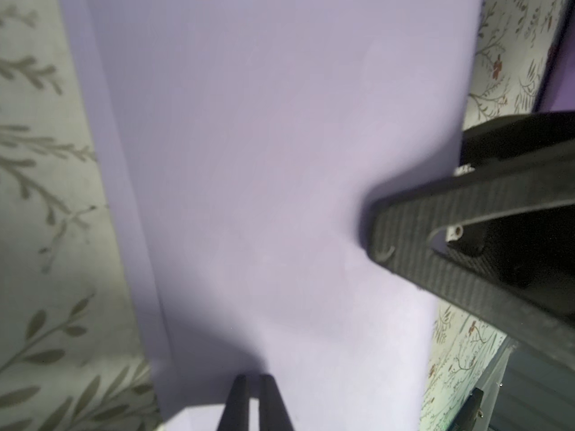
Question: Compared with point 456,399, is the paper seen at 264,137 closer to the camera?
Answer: Yes.

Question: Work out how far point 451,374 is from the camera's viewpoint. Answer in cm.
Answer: 33.3 centimeters.

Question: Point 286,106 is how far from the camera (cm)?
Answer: Around 6.6 centimeters.

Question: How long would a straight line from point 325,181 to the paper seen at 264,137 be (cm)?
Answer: Close to 1.9 centimeters.

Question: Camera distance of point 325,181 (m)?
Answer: That's 0.076 meters.

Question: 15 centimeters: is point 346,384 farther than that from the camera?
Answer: No.

